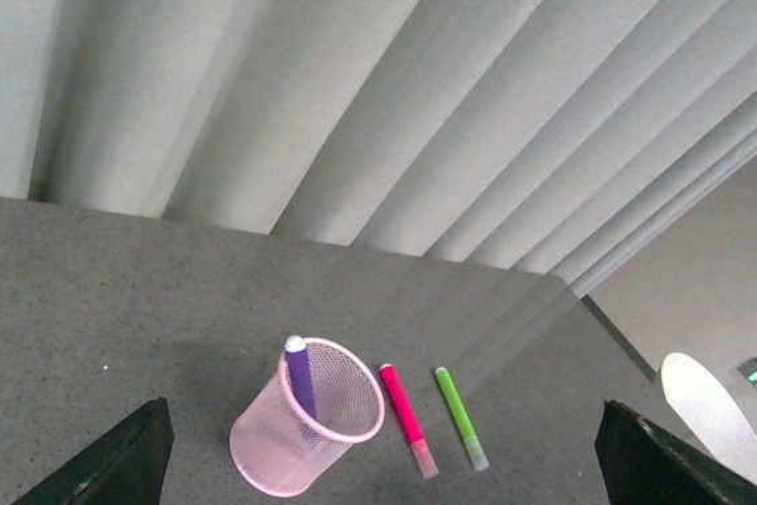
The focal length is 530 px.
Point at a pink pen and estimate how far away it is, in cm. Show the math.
Position in the image: (404, 409)
Opposite edges: (384, 364), (432, 476)
Span in pixels = sqrt((432 - 384)^2 + (476 - 364)^2) = 122 px
Physical span ≈ 13.2 cm
Distance = focal length * physical span / span in pixels = 530 * 13.2 / 122 = 57.3 cm
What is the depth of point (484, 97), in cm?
65.6
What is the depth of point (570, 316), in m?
1.063
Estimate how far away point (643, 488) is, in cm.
8.7
